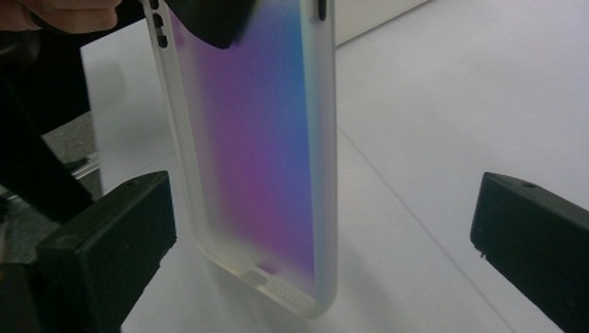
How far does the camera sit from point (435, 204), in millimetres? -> Maybe 195 mm.
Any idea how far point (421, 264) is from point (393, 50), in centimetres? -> I'd say 19.2 cm.
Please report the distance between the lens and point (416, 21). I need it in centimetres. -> Approximately 29.0 cm.
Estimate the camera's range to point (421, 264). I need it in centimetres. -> Maybe 17.9 cm.
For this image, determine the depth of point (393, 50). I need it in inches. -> About 10.9 in.
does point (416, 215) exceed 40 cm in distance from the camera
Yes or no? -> No.
